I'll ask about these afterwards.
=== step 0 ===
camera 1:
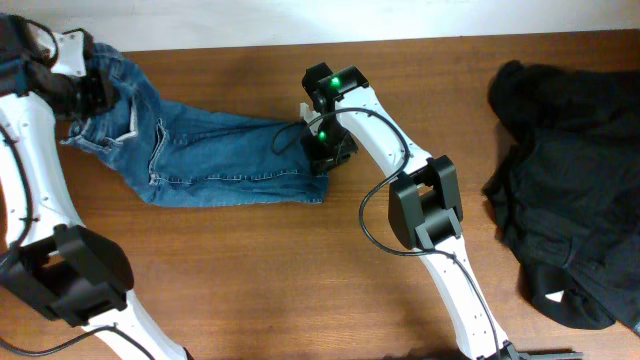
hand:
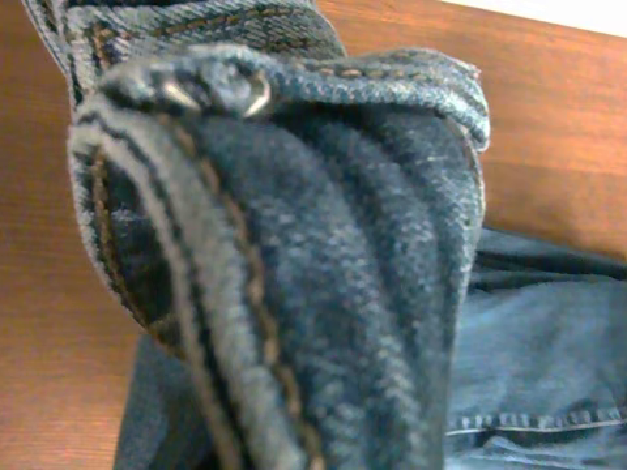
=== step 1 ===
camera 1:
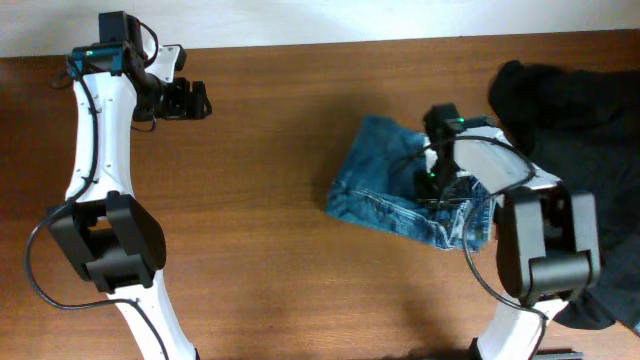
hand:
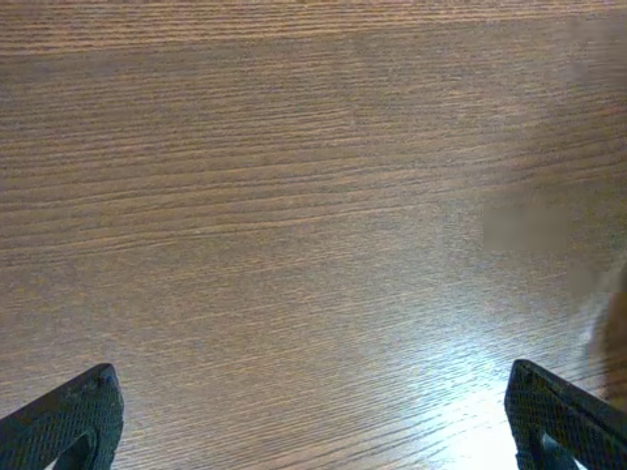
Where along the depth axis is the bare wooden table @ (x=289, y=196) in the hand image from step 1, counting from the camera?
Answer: Estimated at 0.243m.
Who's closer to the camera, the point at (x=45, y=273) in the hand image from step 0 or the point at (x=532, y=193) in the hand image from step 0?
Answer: Closer: the point at (x=45, y=273) in the hand image from step 0
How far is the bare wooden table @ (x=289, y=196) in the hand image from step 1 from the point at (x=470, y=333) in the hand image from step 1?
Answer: 0.149m
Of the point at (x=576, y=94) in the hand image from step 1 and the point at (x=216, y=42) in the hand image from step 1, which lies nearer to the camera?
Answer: The closer one is the point at (x=216, y=42) in the hand image from step 1.
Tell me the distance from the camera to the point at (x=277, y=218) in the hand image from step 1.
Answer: I'd estimate 0.243m.
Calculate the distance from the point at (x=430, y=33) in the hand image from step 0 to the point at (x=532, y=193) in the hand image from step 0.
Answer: Approximately 0.171m.
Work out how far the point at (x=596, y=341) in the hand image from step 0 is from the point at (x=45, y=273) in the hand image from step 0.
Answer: About 0.431m apart.
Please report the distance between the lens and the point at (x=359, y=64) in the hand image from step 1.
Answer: It's roughly 0.243m from the lens.
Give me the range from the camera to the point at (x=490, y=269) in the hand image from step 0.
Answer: I'd estimate 0.336m.
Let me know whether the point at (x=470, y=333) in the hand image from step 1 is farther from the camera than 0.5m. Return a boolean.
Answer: false
